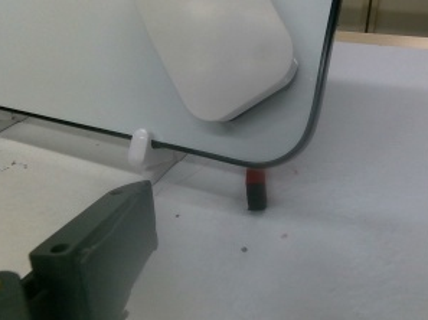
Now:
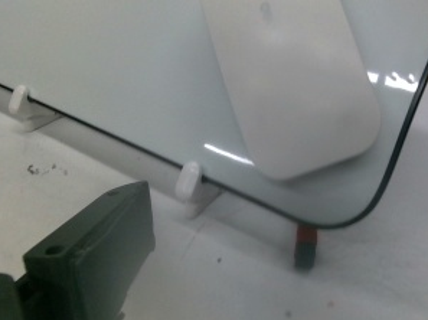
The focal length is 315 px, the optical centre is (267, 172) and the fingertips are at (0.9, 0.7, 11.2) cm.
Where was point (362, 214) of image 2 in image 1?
[300, 144]
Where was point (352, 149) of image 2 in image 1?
[273, 77]
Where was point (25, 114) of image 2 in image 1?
out of view
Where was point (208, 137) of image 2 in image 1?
[151, 105]
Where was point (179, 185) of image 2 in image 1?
[131, 153]
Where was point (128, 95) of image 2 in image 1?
[75, 81]
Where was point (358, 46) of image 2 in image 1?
out of view
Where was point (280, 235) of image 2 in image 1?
[234, 187]
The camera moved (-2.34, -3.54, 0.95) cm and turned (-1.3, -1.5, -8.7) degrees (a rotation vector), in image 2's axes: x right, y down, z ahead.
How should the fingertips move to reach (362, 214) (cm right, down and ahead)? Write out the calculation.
Same point in image 1: (300, 144)
Lens distortion: small
Without the rotation = (300, 144) rotated by (1.3, 1.5, 8.7) degrees = (313, 143)
Shift in y = 143 - 214 = -71 px
Pixels from centre = 143 - 172 = -29 px
Depth = (focal length * move down - pixels from centre * move ahead) / shift = (315 * (-3.54) - (-29) * 0.95) / (-71) = (-1115.1 - (-27.55)) / (-71) = -1087.55 / (-71) = 15.3 cm
Right of the camera = (x - centre x) * depth / focal length = (362 - 267) * 15.3 / 315 = 4.6 cm
Down from the camera = (y - centre y) * depth / focal length = (214 - 172) * 15.3 / 315 = 2.0 cm
From the fingertips = (right, down, depth) - fingertips = (4.6, 2.0, 15.3) - (0.9, 0.7, 11.2) = (3.7, 1.3, 4.1) cm
Between the fingers? no
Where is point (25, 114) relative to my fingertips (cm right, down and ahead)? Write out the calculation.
Same point in image 1: out of view, so can't triangulate
Depth by eye: about 24.1 cm
Right of the camera: about -18.8 cm
Down from the camera: about -4.5 cm
From the fingertips = (right, down, depth) - fingertips = (-18.8, -4.5, 24.1) - (0.9, 0.7, 11.2) = (-19.7, -5.2, 12.9) cm
Between the fingers? no
